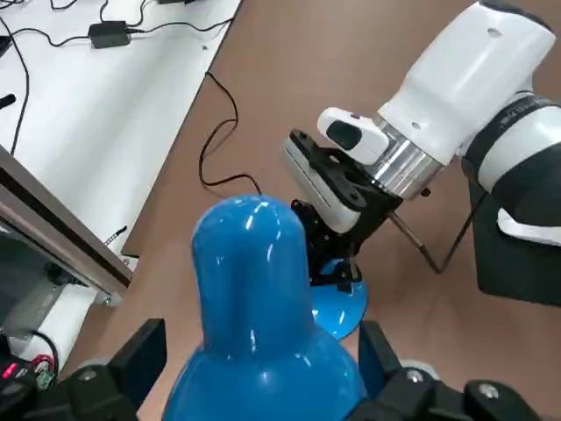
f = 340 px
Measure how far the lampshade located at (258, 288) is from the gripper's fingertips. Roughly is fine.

Something like 0.03 m.

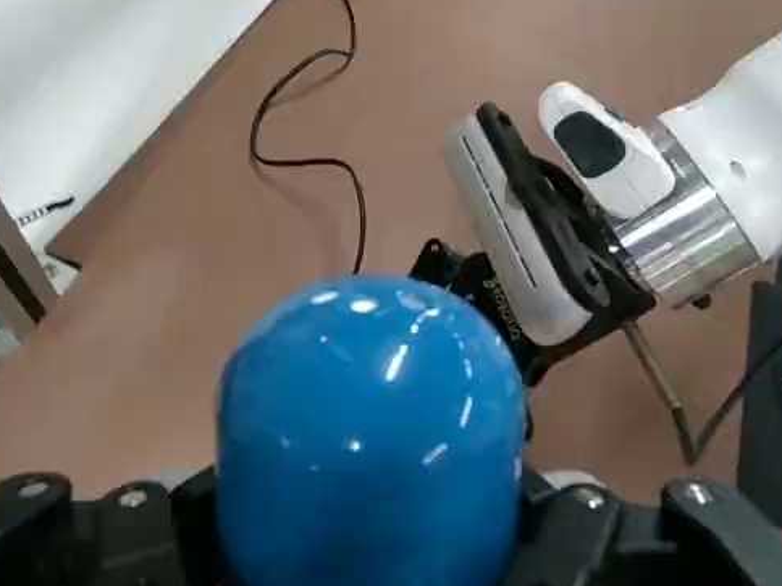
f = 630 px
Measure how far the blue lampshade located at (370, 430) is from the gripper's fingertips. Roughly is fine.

Something like 0.06 m.

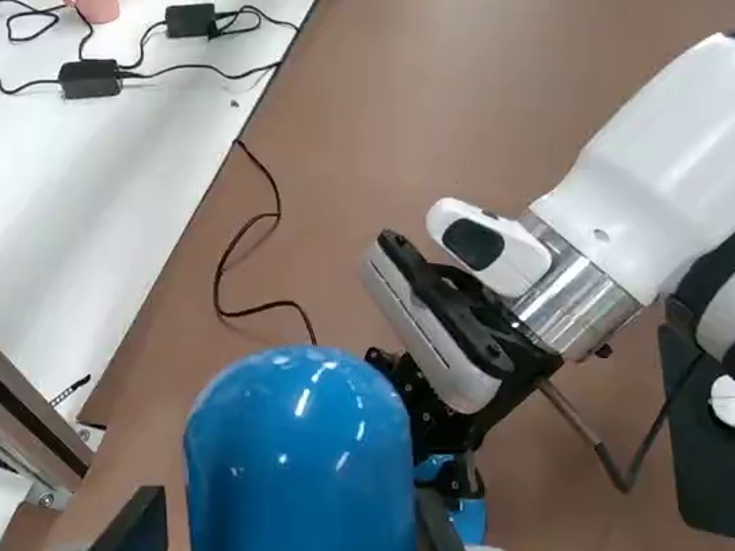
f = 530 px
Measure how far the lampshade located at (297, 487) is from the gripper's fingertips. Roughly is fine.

Something like 0.05 m.

